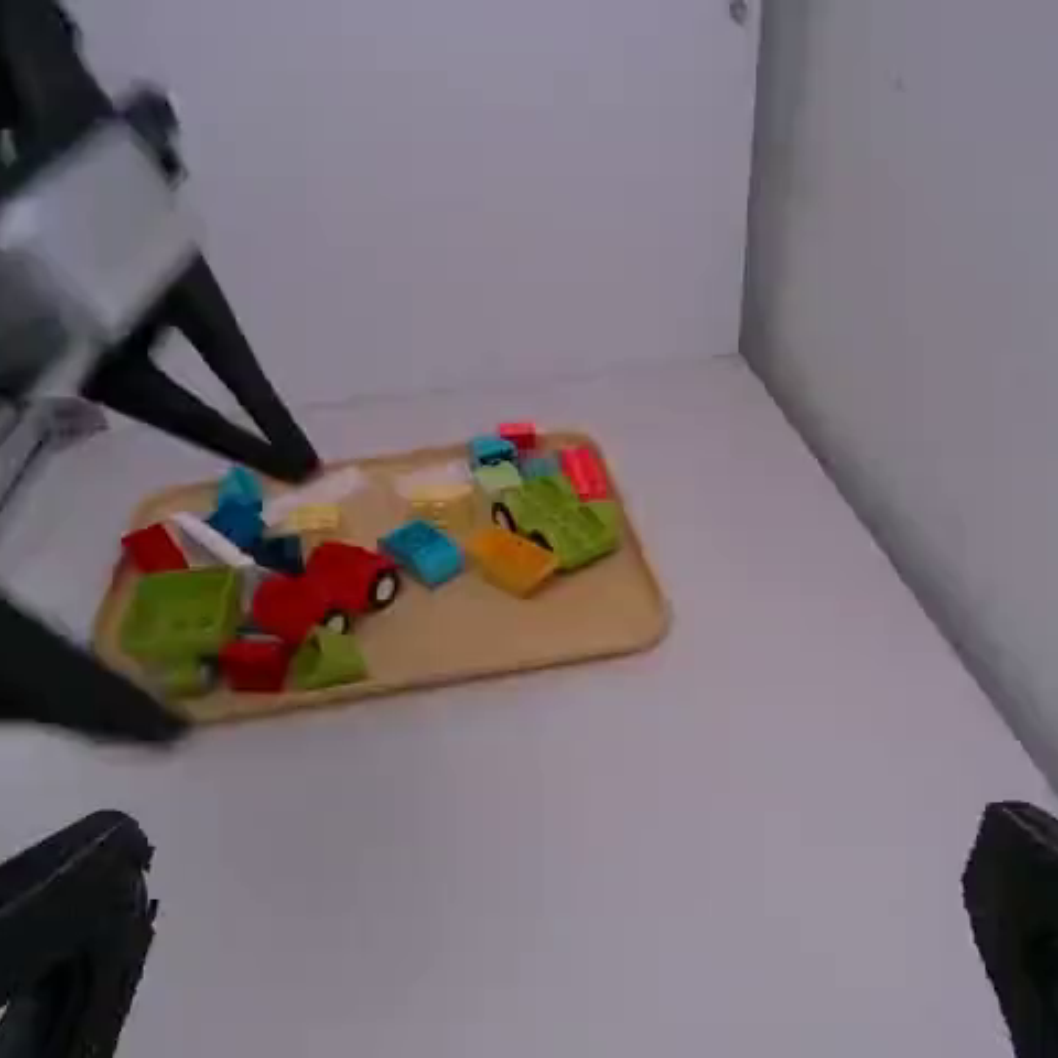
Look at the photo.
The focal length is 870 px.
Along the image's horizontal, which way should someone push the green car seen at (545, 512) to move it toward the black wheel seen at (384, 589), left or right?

left

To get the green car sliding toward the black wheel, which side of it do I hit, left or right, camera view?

right

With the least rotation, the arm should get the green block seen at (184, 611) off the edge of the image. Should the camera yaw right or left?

right

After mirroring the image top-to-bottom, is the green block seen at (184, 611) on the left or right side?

left

